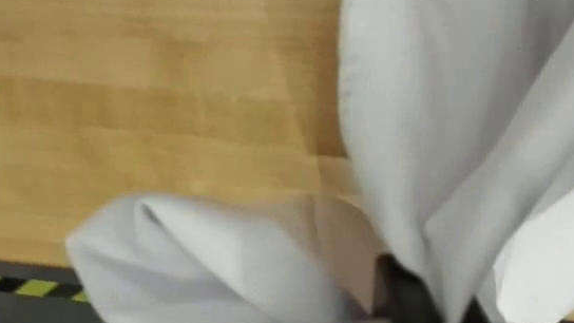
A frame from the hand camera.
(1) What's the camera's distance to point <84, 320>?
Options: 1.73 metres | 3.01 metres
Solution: 1.73 metres
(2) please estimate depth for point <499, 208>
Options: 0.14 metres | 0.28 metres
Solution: 0.14 metres
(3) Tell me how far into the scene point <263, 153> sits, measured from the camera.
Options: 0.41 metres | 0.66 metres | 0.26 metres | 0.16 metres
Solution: 0.41 metres
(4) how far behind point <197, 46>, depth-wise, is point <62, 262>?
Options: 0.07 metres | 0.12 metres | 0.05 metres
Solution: 0.07 metres
